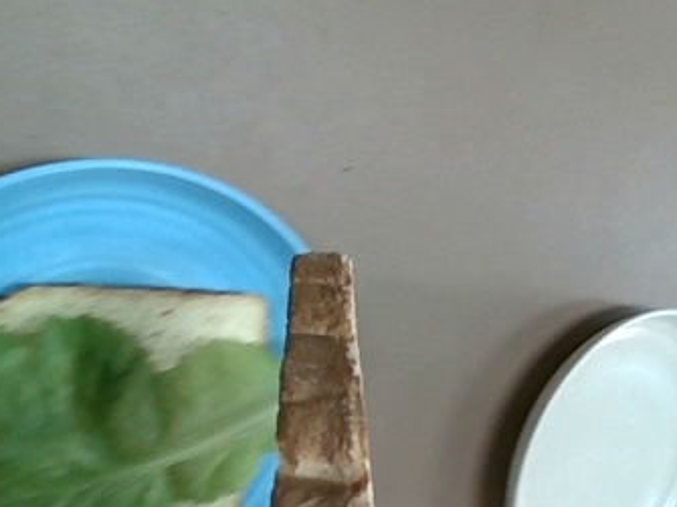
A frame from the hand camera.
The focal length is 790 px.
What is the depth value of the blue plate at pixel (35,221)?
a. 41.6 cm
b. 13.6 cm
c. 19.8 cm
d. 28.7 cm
d.
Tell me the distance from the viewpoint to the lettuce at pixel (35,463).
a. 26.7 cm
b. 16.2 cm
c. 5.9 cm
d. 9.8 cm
a.
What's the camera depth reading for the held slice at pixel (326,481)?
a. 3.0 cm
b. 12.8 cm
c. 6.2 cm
b.
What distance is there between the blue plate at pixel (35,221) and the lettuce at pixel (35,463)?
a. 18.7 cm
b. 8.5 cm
b.
